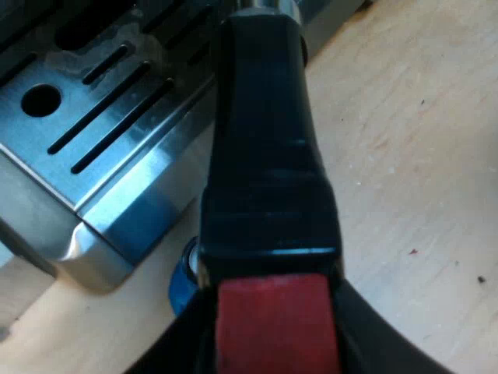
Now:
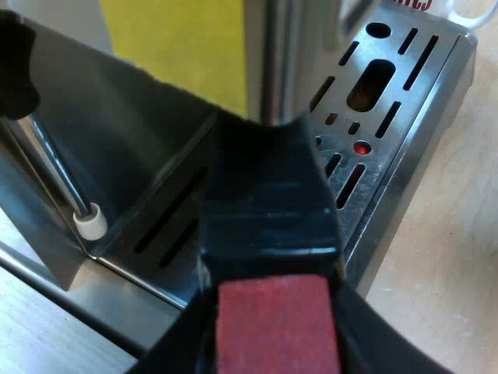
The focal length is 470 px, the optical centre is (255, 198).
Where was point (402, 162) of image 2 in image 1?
hidden
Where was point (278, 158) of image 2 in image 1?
moved
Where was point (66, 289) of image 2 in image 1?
out of view
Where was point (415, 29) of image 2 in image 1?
out of view
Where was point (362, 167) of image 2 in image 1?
hidden
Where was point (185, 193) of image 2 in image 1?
[28, 27]
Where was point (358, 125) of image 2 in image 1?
out of view
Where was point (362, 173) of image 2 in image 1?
hidden
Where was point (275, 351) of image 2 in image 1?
moved
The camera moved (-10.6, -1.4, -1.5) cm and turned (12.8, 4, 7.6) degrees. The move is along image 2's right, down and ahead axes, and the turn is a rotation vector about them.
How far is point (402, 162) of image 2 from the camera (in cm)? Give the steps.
In image 1: hidden, so can't triangulate
Estimated depth ≈ 29.1 cm
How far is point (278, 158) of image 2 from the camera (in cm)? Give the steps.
In image 1: it moved, so can't triangulate
Estimated depth ≈ 9.4 cm
